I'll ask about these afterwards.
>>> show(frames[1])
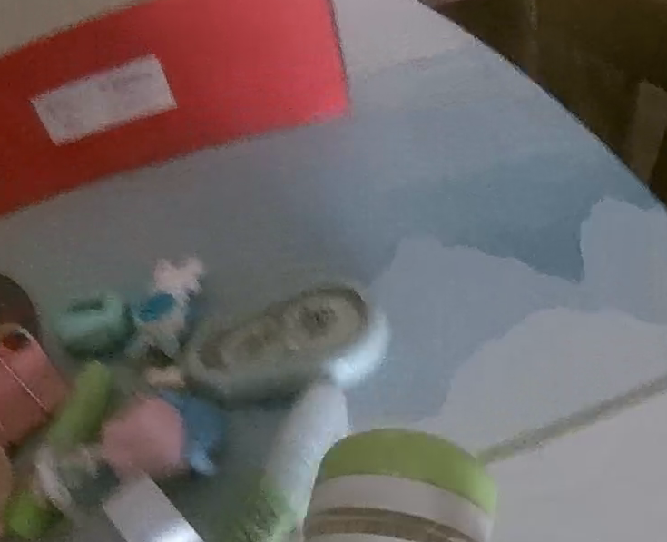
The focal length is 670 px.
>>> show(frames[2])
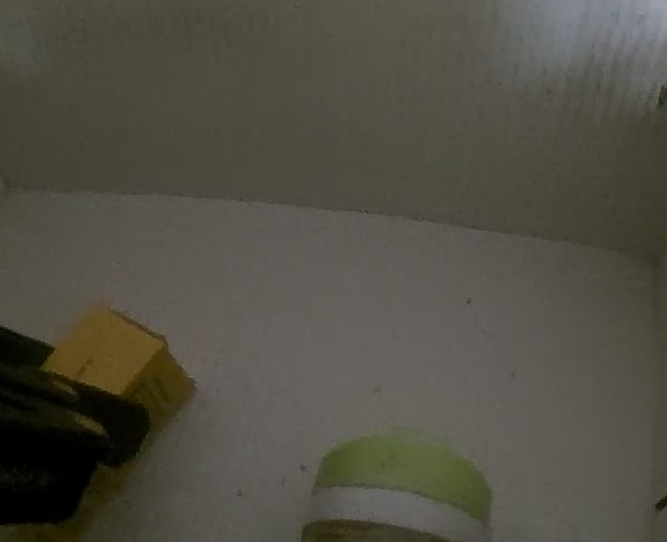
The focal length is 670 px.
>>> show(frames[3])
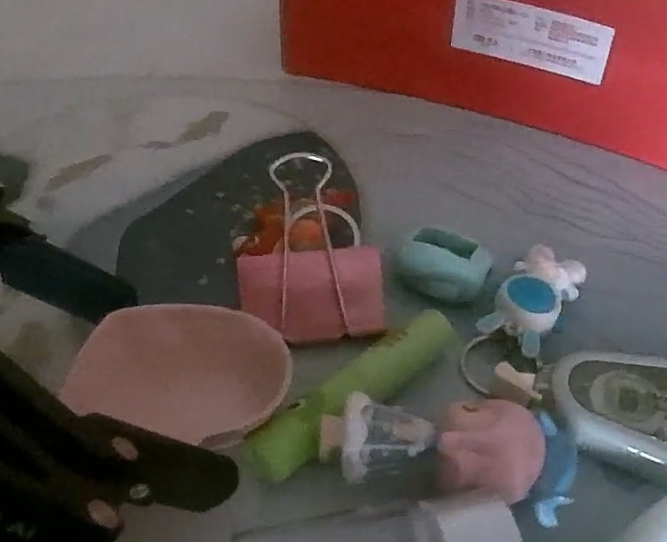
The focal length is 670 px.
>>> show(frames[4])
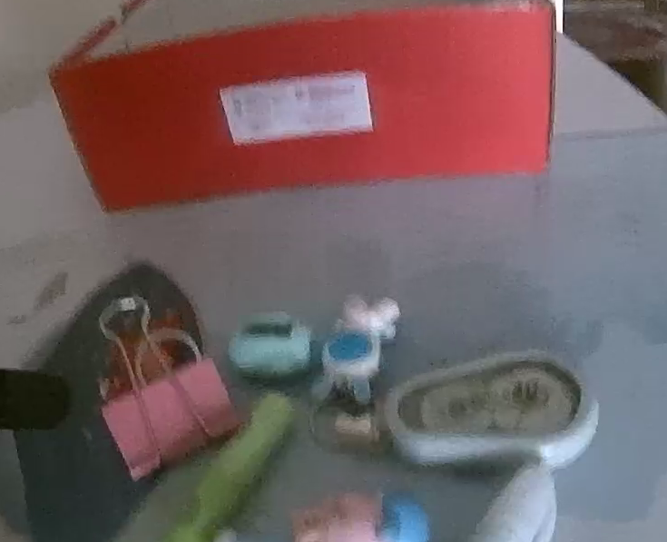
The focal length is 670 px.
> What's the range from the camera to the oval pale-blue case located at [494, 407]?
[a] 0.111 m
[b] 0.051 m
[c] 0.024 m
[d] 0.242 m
[d] 0.242 m
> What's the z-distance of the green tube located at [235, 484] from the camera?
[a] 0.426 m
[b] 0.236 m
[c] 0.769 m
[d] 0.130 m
[b] 0.236 m
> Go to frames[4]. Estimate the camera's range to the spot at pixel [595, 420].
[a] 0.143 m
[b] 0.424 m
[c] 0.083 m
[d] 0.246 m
[d] 0.246 m
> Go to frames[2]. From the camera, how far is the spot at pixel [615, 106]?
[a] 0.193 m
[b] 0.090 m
[a] 0.193 m
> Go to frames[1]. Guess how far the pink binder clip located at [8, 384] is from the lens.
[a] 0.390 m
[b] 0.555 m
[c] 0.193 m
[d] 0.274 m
[d] 0.274 m
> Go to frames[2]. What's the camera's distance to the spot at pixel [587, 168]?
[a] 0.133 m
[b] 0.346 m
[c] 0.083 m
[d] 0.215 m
[d] 0.215 m
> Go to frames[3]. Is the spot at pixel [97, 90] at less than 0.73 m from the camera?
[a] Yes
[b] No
[a] Yes
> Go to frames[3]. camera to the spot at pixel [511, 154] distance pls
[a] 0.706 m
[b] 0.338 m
[b] 0.338 m
